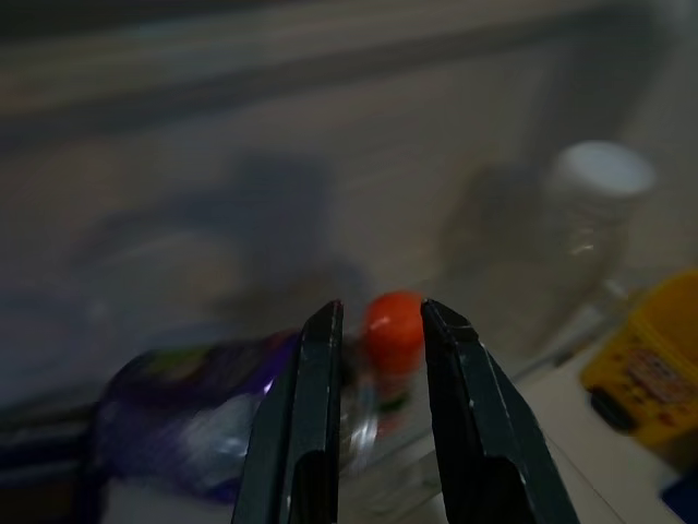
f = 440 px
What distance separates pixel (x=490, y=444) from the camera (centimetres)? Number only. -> 6.7
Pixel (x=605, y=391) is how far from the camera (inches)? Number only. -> 34.0
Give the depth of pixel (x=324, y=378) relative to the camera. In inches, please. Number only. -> 3.1
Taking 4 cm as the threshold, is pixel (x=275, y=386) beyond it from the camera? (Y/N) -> Y.
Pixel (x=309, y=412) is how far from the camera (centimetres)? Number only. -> 7.2
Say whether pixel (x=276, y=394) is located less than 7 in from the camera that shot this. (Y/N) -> Y.
